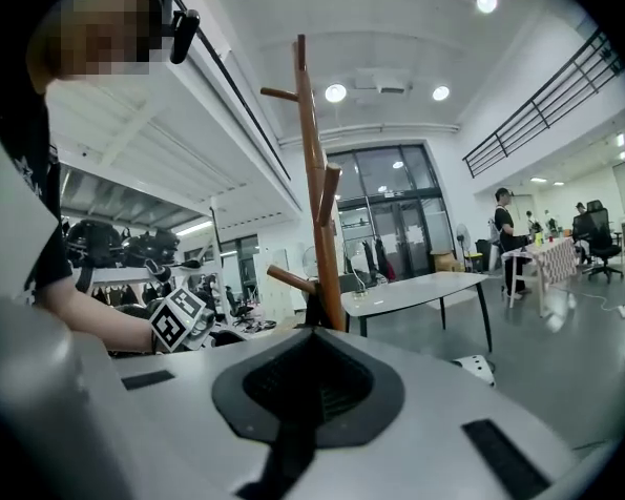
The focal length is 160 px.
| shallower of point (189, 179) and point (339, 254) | point (189, 179) |
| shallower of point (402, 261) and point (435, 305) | point (435, 305) |
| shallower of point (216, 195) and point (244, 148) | point (244, 148) |
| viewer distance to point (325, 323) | 0.23 m |
